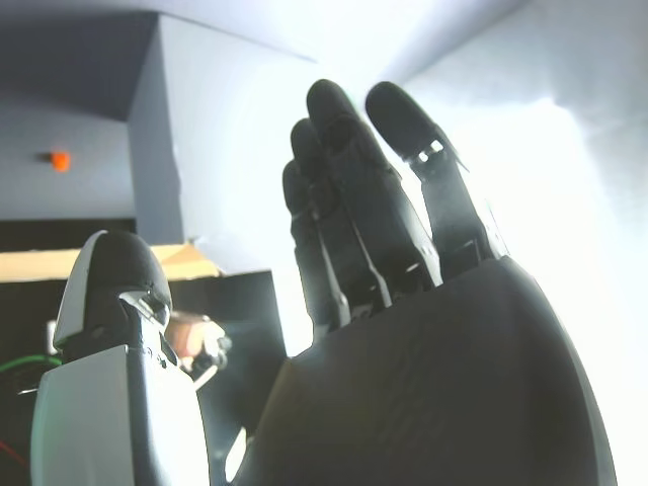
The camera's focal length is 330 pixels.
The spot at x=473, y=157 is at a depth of 33 centimeters.
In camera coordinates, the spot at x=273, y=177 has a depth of 28 centimeters.
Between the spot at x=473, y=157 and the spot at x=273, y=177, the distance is 20 centimeters.
